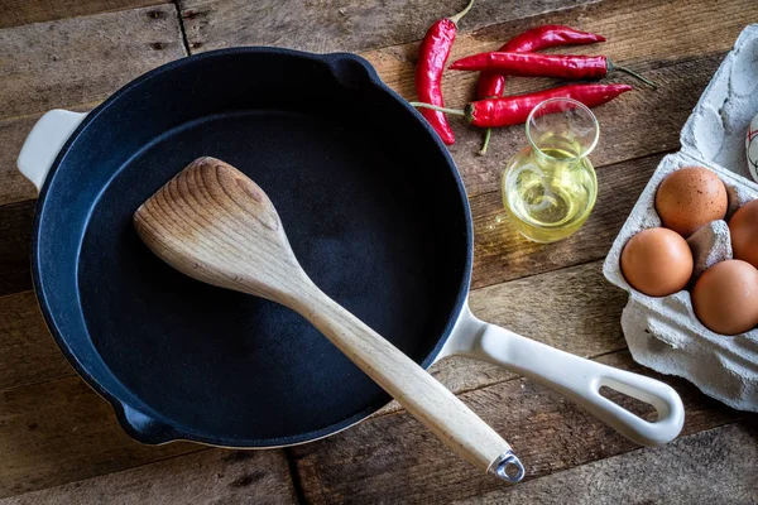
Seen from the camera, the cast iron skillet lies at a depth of 0.74 metres.
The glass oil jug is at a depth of 0.77 metres.
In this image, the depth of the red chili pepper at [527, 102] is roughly 0.80 metres.
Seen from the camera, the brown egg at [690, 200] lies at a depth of 0.72 metres.
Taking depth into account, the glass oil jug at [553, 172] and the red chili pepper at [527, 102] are 0.06 metres apart.
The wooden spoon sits 0.68 metres from the camera.
